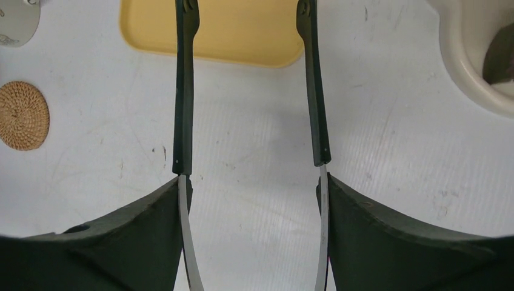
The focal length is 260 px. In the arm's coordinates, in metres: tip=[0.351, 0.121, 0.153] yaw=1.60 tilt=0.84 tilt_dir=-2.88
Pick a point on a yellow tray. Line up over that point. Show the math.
Yellow tray: at (246, 34)
Where the gripper would land: (288, 155)
Offset right in the picture ≈ -0.045 m
Offset up in the picture ≈ 0.129 m
Picture right, in the arm's axes = (cos(yaw), sin(yaw)) = (cos(1.60), sin(1.60)) = (-0.029, 1.000)
Picture up, in the arm's axes = (-sin(yaw), cos(yaw)) = (-1.000, -0.029)
Move = offset right × picture right + offset up × picture up = -0.045 × (-0.029, 1.000) + 0.129 × (-1.000, -0.029) = (-0.128, -0.049) m
Goal = tip + move = (0.351, 0.121) + (-0.128, -0.049) = (0.223, 0.072) m
Distance to move = √((-0.128)² + (-0.049)²) = 0.137 m
Lined up to begin with (within 0.02 m)? 0.137 ≥ 0.02, so no
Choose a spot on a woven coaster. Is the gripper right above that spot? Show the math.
Woven coaster: at (23, 107)
Where the gripper would land: (288, 155)
Offset right in the picture ≈ -0.367 m
Offset up in the picture ≈ 0.058 m
Picture right, in the arm's axes = (cos(yaw), sin(yaw)) = (cos(1.60), sin(1.60)) = (-0.029, 1.000)
Picture up, in the arm's axes = (-sin(yaw), cos(yaw)) = (-1.000, -0.029)
Move = offset right × picture right + offset up × picture up = -0.367 × (-0.029, 1.000) + 0.058 × (-1.000, -0.029) = (-0.047, -0.369) m
Goal = tip + move = (0.351, 0.121) + (-0.047, -0.369) = (0.304, -0.248) m
Distance to move = √((-0.047)² + (-0.369)²) = 0.372 m
Lined up (within 0.02 m)? 0.372 ≥ 0.02, so no
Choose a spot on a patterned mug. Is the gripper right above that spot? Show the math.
Patterned mug: at (22, 18)
Where the gripper would land: (288, 155)
Offset right in the picture ≈ -0.337 m
Offset up in the picture ≈ 0.168 m
Picture right, in the arm's axes = (cos(yaw), sin(yaw)) = (cos(1.60), sin(1.60)) = (-0.029, 1.000)
Picture up, in the arm's axes = (-sin(yaw), cos(yaw)) = (-1.000, -0.029)
Move = offset right × picture right + offset up × picture up = -0.337 × (-0.029, 1.000) + 0.168 × (-1.000, -0.029) = (-0.158, -0.342) m
Goal = tip + move = (0.351, 0.121) + (-0.158, -0.342) = (0.193, -0.221) m
Distance to move = √((-0.158)² + (-0.342)²) = 0.377 m
Lined up (within 0.02 m)? 0.377 ≥ 0.02, so no
